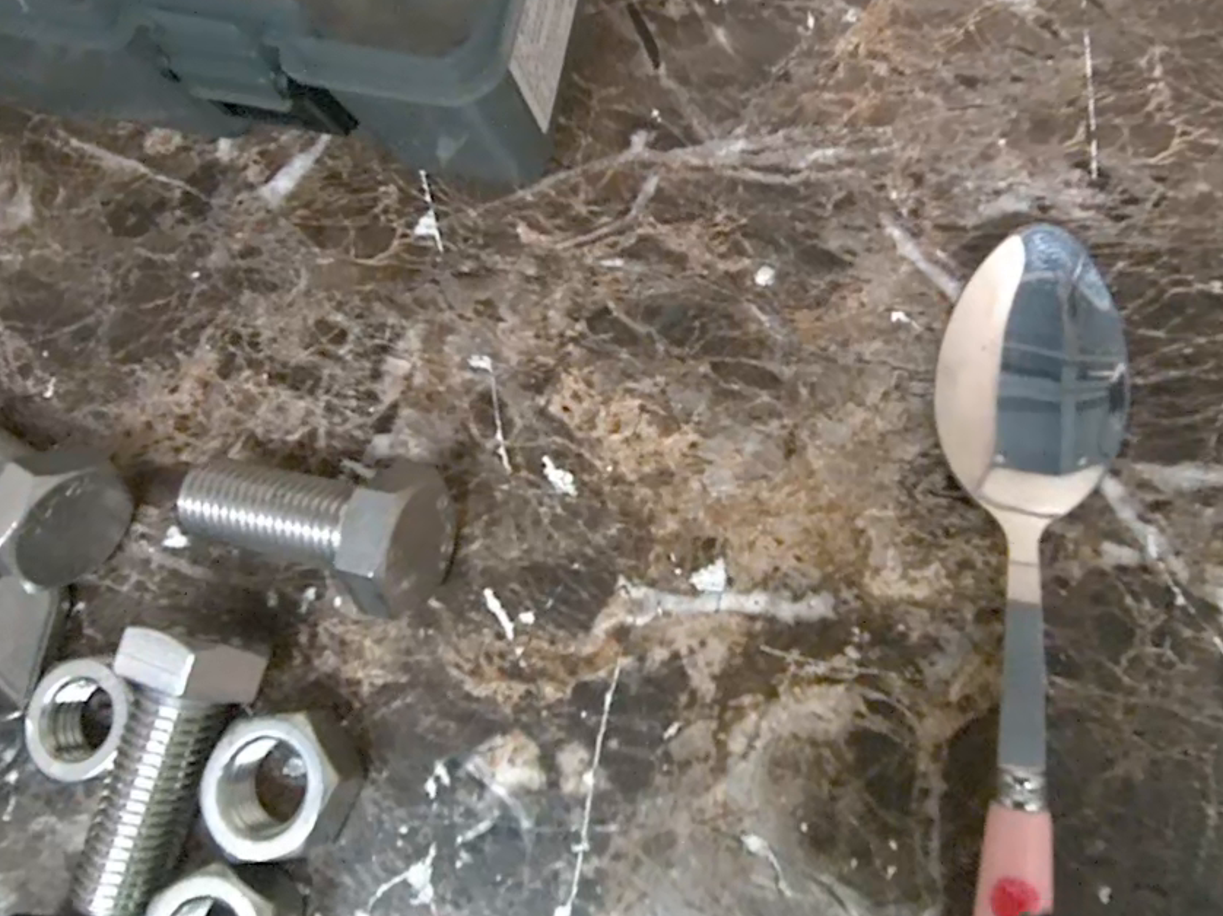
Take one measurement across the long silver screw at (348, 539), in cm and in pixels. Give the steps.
Physical size ≈ 5.0 cm
Opposite edges: (195, 537), (452, 541)
Size in the image = √((452 − 195)² + (541 − 537)²) = 257 px
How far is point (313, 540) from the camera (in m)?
0.182
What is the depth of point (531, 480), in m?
0.198
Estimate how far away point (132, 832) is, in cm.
17.6
